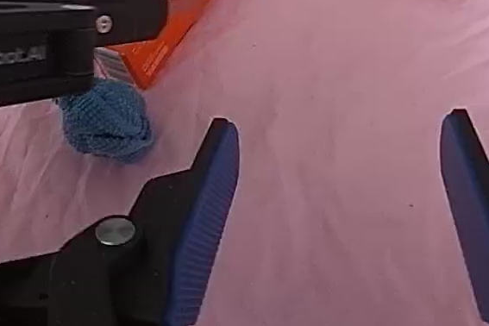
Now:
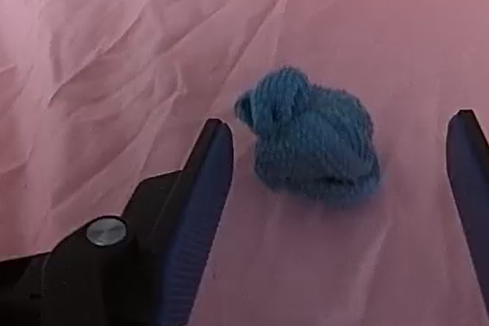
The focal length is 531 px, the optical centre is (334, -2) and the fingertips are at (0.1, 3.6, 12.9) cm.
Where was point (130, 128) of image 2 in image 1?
out of view
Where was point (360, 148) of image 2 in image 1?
[131, 118]
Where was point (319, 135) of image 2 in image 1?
[92, 103]
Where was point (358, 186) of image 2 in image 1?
[127, 141]
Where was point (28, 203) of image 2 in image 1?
out of view
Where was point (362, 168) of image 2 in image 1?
[132, 130]
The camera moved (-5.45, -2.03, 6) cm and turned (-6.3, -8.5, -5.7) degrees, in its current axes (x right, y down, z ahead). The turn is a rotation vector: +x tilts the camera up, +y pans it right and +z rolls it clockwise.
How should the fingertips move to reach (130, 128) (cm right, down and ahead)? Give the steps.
Match in image 1: out of view, so can't triangulate
Estimated depth ≈ 15.3 cm
Right of the camera ≈ -6.4 cm
Down from the camera ≈ 4.0 cm
Offset = (right, down, depth) - fingertips = (-6.4, 4.0, 15.3) - (0.1, 3.6, 12.9) = (-6.5, 0.4, 2.4) cm
If I closed now, would that point be between the fingertips? no
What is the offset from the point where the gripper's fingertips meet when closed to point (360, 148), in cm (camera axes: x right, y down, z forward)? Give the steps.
Match in image 1: (131, 118)
Lens distortion: too large to triangulate
Estimated depth ≈ 12.0 cm
Right of the camera = (x - centre x) × depth / focal length = (360 - 334) × 12.0 / 531 = 0.6 cm
Down from the camera = (y - centre y) × depth / focal length = (148 - (-2)) × 12.0 / 531 = 3.4 cm
Offset = (right, down, depth) - fingertips = (0.6, 3.4, 12.0) - (0.1, 3.6, 12.9) = (0.5, -0.2, -0.9) cm
If I closed now, would that point be between the fingertips? yes
